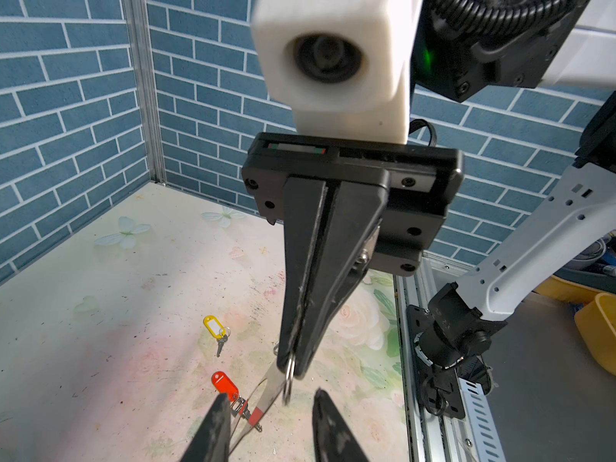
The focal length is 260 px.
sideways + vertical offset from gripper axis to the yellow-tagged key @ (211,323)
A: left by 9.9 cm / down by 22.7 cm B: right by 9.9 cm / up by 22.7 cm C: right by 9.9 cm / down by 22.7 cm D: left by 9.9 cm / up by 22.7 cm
A
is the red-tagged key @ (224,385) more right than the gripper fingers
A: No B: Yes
A
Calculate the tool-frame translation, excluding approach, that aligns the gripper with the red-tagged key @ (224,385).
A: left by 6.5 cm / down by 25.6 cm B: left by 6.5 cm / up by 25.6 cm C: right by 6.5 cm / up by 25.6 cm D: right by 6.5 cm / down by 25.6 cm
A
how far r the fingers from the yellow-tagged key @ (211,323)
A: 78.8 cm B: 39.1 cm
B
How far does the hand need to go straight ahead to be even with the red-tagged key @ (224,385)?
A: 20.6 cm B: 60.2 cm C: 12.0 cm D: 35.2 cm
A
